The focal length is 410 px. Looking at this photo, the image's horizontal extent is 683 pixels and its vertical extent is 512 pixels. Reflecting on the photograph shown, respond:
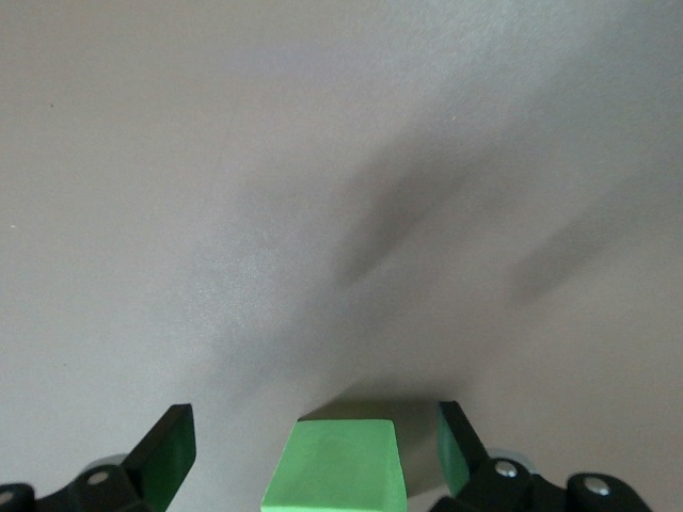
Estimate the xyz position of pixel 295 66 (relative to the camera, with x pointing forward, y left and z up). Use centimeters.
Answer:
(18.2, 2.2, 8.4)

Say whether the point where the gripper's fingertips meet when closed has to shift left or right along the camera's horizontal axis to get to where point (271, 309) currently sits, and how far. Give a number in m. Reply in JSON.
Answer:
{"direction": "left", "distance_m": 0.029}

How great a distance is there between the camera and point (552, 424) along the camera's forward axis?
0.718 ft

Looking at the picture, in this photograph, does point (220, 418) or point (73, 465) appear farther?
point (73, 465)

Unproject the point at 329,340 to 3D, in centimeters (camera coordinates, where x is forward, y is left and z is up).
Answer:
(22.6, 0.8, -4.5)

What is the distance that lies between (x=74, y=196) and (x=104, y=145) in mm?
37

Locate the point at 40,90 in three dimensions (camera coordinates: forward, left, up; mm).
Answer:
(207, 154, 85)

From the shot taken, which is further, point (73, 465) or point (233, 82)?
point (73, 465)

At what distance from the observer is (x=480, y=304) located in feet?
0.667

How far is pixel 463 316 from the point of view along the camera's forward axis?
0.679 ft

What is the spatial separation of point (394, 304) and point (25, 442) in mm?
295

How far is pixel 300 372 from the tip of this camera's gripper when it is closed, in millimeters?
74

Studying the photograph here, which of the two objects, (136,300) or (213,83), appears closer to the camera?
(213,83)

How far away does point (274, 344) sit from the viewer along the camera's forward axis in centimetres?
23.3

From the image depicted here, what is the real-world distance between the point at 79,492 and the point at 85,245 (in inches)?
6.75

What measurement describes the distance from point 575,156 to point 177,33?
7.24 inches

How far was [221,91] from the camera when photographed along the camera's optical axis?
19.1 centimetres

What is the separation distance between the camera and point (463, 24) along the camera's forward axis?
6.49 inches

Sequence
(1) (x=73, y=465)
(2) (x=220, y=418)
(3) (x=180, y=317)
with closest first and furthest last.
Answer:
(3) (x=180, y=317) → (2) (x=220, y=418) → (1) (x=73, y=465)

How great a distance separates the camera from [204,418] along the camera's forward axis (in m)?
0.261

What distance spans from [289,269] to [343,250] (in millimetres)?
31

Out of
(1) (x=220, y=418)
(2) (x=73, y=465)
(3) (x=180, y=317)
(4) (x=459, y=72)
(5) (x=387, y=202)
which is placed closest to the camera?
(4) (x=459, y=72)

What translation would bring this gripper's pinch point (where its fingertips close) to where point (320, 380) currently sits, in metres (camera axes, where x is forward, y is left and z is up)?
(0.072, 0.003, -0.010)

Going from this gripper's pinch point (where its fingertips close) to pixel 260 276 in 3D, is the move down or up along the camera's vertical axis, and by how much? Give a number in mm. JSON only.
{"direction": "up", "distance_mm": 50}

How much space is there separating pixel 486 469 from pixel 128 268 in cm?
20.9

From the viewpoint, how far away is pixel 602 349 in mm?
200

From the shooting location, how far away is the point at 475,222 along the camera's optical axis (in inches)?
7.50
